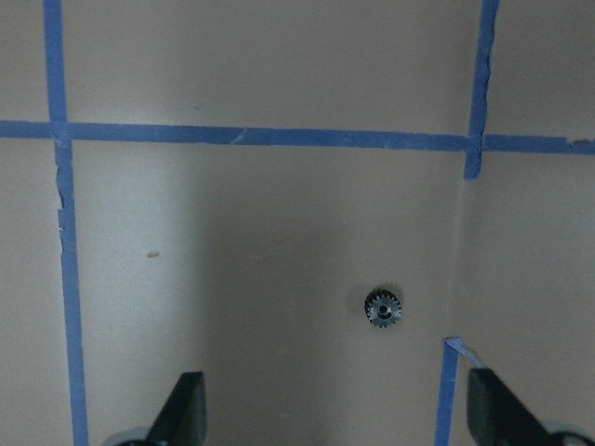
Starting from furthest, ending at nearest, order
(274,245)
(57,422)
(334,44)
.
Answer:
1. (57,422)
2. (274,245)
3. (334,44)

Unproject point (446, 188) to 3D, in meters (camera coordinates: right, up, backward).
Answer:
(0.088, 0.022, -0.259)

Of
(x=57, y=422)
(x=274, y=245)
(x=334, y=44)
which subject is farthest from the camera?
(x=57, y=422)

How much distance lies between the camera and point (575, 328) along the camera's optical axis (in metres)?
0.277

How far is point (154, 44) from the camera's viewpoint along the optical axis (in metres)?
0.242

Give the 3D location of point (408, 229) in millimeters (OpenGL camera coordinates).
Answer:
(66, -3, -263)

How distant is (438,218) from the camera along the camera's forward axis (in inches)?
10.32

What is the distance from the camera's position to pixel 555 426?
0.290m

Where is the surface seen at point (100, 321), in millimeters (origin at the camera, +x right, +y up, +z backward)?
(-125, -61, -272)

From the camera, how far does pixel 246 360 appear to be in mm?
278

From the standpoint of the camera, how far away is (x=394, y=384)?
0.926ft

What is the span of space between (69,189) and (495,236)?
25.8cm

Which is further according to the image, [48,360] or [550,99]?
[48,360]

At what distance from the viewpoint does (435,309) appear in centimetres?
27.3

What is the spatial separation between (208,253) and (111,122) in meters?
0.095

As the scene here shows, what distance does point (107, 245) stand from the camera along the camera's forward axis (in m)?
0.263

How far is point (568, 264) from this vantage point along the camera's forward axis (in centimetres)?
26.9

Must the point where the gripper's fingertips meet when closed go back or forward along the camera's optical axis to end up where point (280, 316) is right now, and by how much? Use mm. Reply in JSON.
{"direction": "forward", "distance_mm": 112}

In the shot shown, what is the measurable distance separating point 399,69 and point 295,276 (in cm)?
13.7

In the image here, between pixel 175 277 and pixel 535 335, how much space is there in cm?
23.3

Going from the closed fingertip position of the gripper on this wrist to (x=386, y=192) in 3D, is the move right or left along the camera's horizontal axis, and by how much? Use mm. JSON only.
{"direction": "right", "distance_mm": 39}

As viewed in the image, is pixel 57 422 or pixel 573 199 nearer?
pixel 573 199

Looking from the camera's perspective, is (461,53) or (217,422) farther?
(217,422)

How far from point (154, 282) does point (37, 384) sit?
0.347 ft

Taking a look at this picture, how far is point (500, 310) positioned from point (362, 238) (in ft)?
0.332

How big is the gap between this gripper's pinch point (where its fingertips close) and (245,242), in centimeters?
12.2

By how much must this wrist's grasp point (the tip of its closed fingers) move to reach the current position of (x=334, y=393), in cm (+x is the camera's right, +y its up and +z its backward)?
(1.0, -5.3, -12.3)
